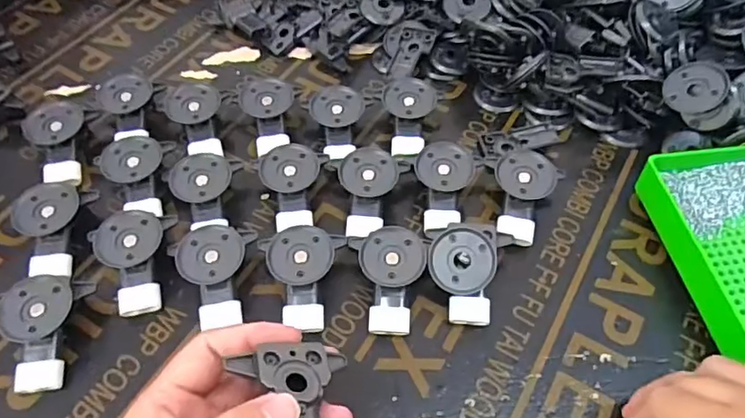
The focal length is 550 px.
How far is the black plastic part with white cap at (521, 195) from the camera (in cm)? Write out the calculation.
Edge pixels: (527, 149), (527, 246)
True size ~ 7.0 cm
Apparent size = 246 - 149 = 97 px
Distance = focal length * true size / apparent size = 550 * 7.0 / 97 = 39.7 cm
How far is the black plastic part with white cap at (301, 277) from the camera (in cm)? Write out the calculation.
Edge pixels: (303, 225), (303, 332)
True size ~ 7.0 cm
Apparent size = 332 - 225 = 107 px
Distance = focal length * true size / apparent size = 550 * 7.0 / 107 = 36.0 cm
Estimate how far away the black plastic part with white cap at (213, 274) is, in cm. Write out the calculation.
Edge pixels: (212, 224), (212, 329)
True size ~ 6.9 cm
Apparent size = 329 - 224 = 105 px
Distance = focal length * true size / apparent size = 550 * 6.9 / 105 = 36.1 cm
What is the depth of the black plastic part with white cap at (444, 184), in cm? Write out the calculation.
Edge pixels: (443, 141), (443, 229)
True size ~ 6.5 cm
Apparent size = 229 - 141 = 88 px
Distance = focal length * true size / apparent size = 550 * 6.5 / 88 = 40.6 cm
